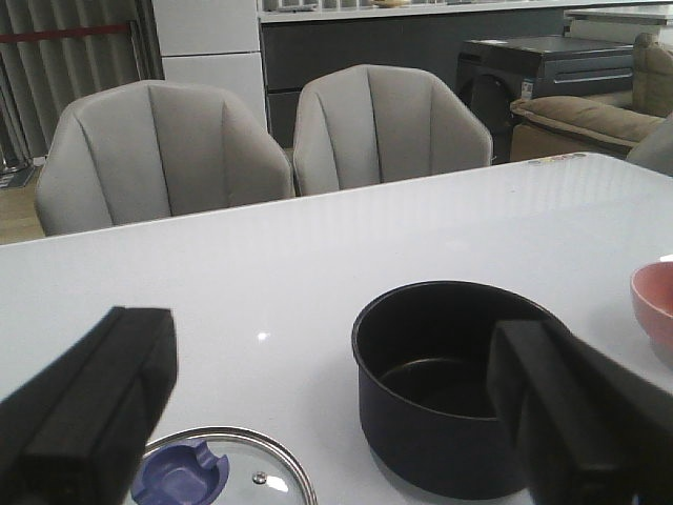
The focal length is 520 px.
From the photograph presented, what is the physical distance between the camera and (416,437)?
356mm

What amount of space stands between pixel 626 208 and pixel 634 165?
8.53 inches

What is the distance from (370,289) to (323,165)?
53.0 cm

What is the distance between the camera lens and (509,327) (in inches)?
4.14

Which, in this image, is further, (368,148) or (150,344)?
(368,148)

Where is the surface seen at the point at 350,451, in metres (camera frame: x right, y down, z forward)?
(0.011, 0.176, 0.415)

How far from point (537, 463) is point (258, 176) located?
992mm

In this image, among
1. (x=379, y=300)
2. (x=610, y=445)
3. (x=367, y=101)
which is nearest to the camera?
(x=610, y=445)

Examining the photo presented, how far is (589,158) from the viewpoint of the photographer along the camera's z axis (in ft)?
3.379

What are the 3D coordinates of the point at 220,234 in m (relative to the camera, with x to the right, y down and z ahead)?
(-0.176, 0.004, 0.782)

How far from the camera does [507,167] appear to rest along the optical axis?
100.3cm

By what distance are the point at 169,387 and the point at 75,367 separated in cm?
2.4

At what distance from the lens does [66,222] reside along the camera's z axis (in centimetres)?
91.5

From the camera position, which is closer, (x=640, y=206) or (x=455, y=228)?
(x=455, y=228)

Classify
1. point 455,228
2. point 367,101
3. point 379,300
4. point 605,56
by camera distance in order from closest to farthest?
point 379,300
point 455,228
point 367,101
point 605,56

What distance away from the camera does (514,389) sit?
0.098 metres

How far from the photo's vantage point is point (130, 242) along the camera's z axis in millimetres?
764

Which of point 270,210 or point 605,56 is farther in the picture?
point 605,56

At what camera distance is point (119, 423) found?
8.1cm

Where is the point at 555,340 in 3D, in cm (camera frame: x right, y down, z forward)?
(4.1, 2.1, 9.9)

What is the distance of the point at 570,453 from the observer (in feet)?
0.252

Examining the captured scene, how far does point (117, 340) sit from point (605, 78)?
6.791 feet

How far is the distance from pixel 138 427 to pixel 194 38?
8.822 ft
